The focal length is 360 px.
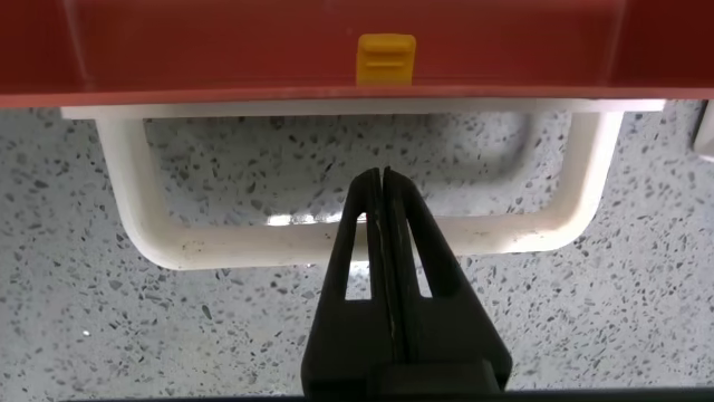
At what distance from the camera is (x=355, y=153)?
5.60 inches

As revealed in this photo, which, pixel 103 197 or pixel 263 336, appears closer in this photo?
pixel 103 197

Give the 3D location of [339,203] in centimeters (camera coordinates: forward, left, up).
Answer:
(14.9, 0.4, -0.2)

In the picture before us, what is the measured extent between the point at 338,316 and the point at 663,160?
0.555ft

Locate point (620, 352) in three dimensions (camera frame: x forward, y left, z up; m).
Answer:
(0.194, -0.147, -0.083)

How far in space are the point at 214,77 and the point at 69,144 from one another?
2.42 inches

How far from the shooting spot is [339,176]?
145 mm

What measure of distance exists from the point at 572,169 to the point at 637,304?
11.8cm

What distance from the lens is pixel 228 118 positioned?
5.23 inches

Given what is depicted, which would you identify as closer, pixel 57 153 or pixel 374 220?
pixel 374 220

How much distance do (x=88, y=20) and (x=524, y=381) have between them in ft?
0.820

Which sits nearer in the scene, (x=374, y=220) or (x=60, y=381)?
(x=374, y=220)

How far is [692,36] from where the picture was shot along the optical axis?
9.9 cm

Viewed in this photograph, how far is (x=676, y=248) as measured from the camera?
0.175 metres

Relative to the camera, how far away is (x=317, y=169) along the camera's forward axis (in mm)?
143

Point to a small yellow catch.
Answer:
(386, 56)

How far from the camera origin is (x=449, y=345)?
0.065 metres

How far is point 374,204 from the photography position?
0.342 ft
